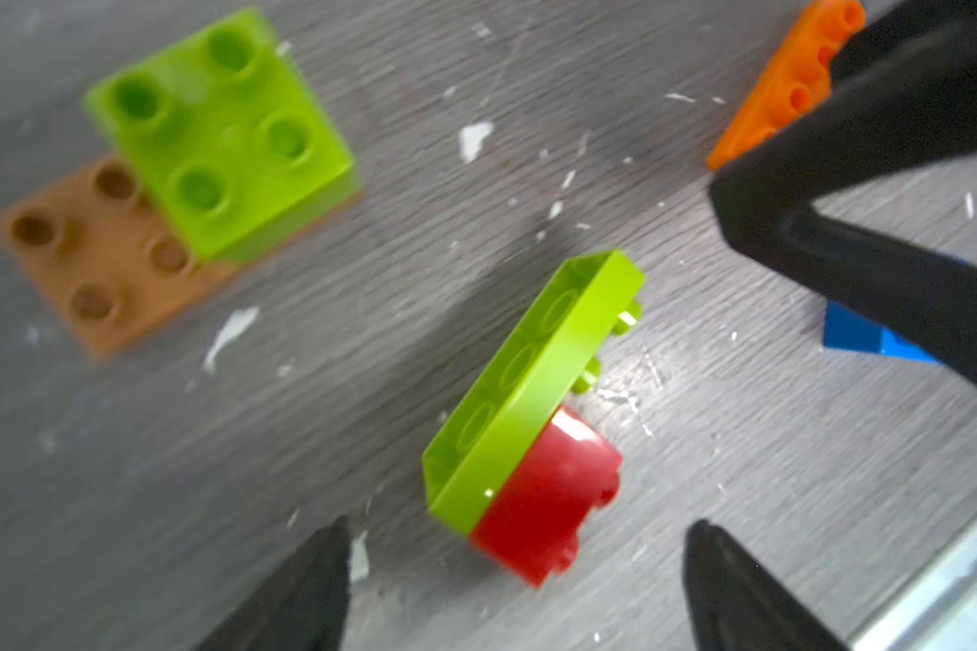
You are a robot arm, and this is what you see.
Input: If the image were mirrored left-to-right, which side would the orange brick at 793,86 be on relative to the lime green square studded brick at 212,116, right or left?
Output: Left
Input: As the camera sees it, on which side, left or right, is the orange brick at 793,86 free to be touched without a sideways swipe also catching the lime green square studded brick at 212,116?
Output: Right
